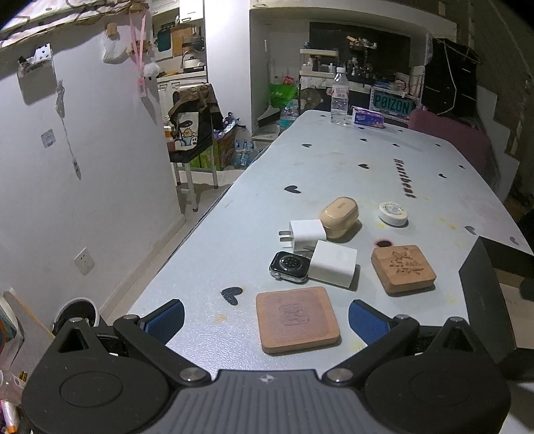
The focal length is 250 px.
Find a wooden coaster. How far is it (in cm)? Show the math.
Location: (295, 320)
Edge pixels: (258, 324), (335, 314)
Span in pixels = √((335 - 258)² + (324 - 314)²) = 78 px
Physical span ≈ 7.4 cm
Distance = focal length · physical span / span in pixels = 250 · 7.4 / 78 = 23.7 cm
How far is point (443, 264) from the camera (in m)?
0.29
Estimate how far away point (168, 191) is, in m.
1.34
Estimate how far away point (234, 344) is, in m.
0.22
